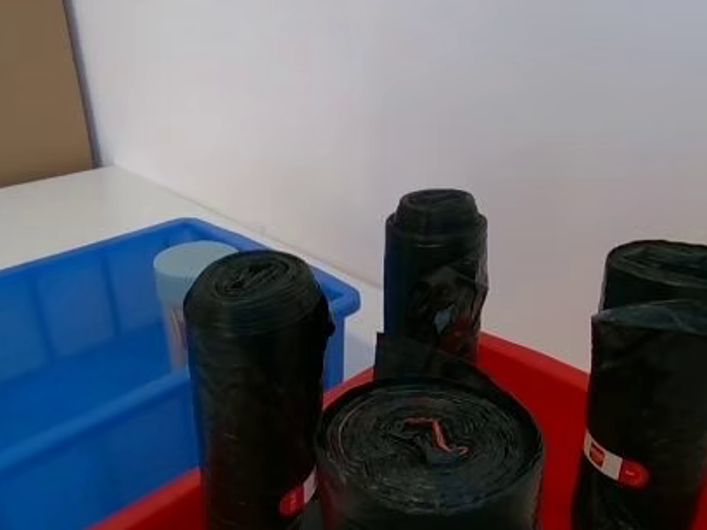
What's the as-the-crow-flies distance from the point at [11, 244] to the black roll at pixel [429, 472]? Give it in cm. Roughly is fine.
61
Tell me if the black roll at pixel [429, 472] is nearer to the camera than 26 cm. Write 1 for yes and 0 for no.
1
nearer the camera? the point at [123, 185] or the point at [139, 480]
point at [139, 480]
